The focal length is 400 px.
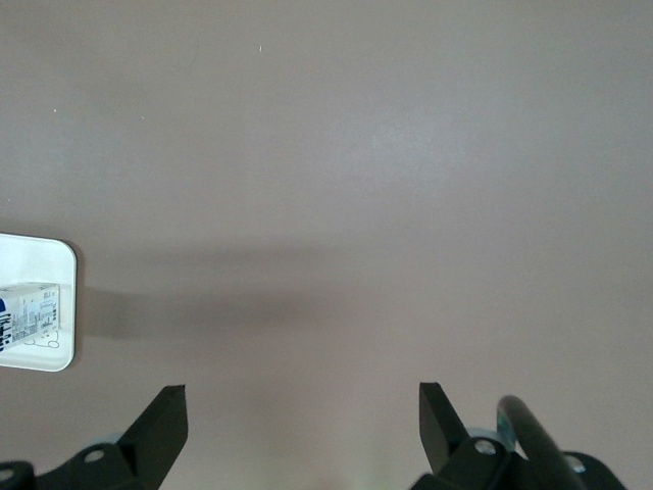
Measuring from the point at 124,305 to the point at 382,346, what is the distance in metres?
0.42

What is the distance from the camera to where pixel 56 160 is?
60.1 cm

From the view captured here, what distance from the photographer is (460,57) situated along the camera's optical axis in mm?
558

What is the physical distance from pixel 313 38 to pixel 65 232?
483 millimetres

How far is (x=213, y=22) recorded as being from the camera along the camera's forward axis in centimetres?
56.4

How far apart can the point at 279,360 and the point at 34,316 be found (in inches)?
14.47

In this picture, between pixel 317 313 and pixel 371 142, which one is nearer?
pixel 371 142

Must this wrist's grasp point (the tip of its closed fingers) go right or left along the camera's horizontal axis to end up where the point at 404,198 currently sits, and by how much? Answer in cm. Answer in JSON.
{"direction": "right", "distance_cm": 12.4}

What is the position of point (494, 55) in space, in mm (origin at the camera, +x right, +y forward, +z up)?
(235, 556, 271)

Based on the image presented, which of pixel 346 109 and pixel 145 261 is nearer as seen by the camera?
pixel 346 109

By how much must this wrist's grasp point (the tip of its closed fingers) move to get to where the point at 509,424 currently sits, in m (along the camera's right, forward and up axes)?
(0.099, 0.027, -0.027)

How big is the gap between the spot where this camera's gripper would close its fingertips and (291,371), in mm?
498

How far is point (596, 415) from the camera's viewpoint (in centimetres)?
63.3

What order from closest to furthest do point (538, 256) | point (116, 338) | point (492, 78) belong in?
point (492, 78)
point (538, 256)
point (116, 338)

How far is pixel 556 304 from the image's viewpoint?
1.994 ft

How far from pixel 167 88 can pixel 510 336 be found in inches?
25.41

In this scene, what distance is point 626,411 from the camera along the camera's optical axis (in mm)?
630

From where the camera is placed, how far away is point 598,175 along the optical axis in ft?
1.89

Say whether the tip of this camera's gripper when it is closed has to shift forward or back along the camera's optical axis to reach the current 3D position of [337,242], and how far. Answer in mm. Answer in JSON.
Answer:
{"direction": "forward", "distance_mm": 441}

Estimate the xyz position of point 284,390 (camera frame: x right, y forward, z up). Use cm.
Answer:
(-7.3, 64.4, -23.5)

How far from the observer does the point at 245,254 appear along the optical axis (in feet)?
2.01

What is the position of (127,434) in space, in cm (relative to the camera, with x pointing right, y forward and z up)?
(-6.0, 11.6, -5.6)

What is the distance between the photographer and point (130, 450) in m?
0.11

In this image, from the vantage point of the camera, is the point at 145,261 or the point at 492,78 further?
the point at 145,261

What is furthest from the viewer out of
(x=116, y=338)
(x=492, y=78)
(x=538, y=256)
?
(x=116, y=338)

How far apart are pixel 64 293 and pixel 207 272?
23.5 cm

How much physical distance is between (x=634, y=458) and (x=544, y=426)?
0.16 metres
